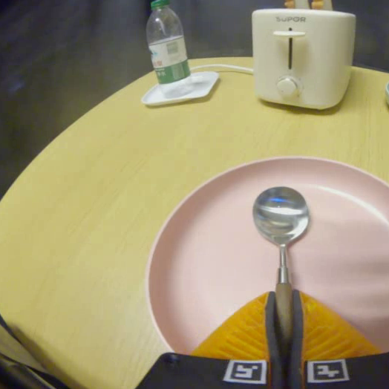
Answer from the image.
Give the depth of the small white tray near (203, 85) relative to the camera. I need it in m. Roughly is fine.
Somewhere near 0.43m.
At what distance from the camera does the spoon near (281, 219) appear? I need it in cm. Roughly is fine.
Roughly 18cm.
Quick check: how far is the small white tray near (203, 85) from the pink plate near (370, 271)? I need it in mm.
My estimate is 443mm.
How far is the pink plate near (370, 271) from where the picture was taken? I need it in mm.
Its depth is about 131mm.
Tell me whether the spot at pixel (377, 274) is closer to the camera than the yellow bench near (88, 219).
Yes
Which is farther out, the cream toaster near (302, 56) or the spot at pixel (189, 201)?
It would be the cream toaster near (302, 56).
